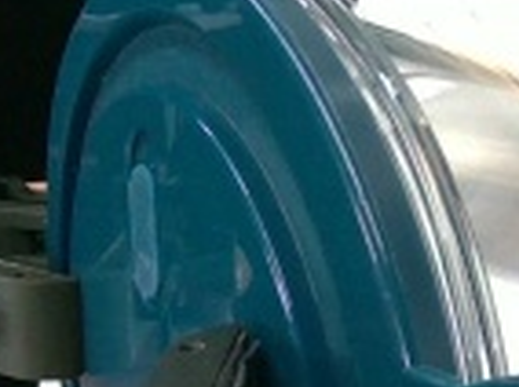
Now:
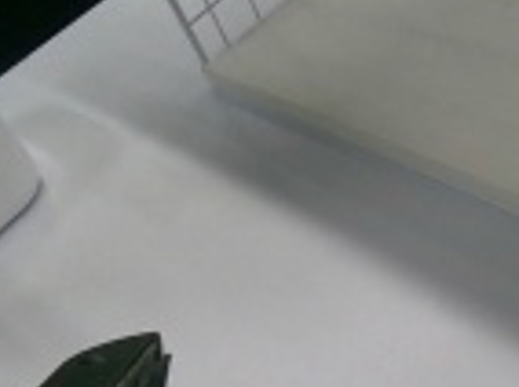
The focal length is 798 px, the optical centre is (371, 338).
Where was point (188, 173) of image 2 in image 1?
hidden
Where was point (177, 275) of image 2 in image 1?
hidden
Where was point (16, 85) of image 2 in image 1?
hidden
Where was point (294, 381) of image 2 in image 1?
out of view
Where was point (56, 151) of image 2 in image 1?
hidden
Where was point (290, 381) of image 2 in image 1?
out of view
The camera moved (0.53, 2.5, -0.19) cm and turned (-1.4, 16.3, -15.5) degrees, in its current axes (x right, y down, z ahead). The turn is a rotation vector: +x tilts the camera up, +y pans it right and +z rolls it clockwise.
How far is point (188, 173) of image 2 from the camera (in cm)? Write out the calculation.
In image 1: hidden, so can't triangulate
Estimated depth ~ 39.0 cm
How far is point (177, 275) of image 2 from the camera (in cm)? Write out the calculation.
In image 1: hidden, so can't triangulate
Estimated depth ~ 34.8 cm
